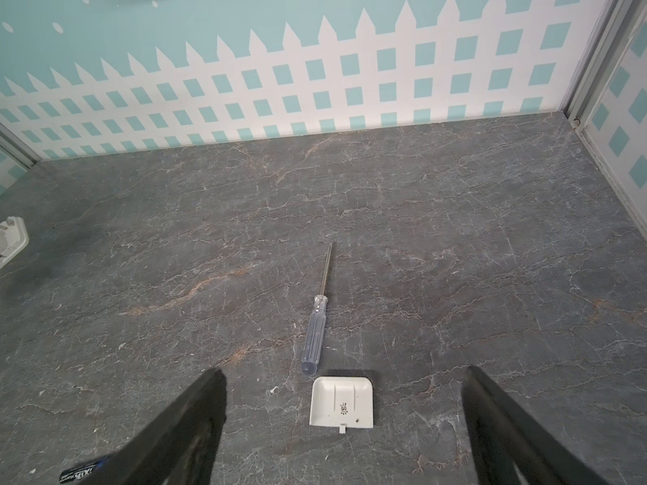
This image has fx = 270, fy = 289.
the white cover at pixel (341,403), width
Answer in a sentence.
The width across the white cover at pixel (341,403) works out to 5.6 cm.
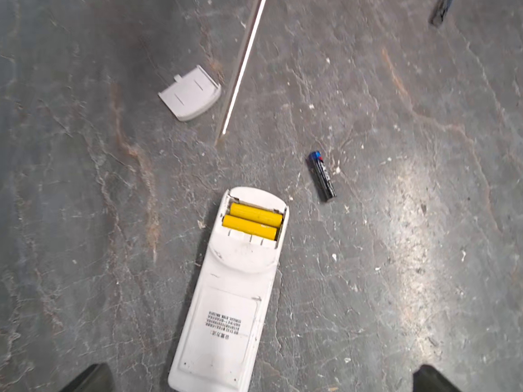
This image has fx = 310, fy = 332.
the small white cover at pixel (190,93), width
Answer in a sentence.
The width across the small white cover at pixel (190,93) works out to 5.0 cm.
